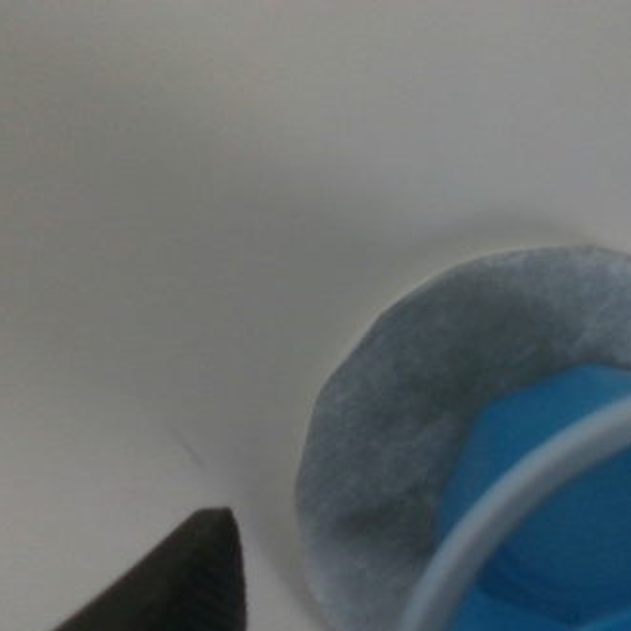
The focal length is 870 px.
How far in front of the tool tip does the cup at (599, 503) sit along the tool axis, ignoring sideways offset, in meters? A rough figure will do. 0.04 meters
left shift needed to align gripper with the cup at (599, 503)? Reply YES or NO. NO
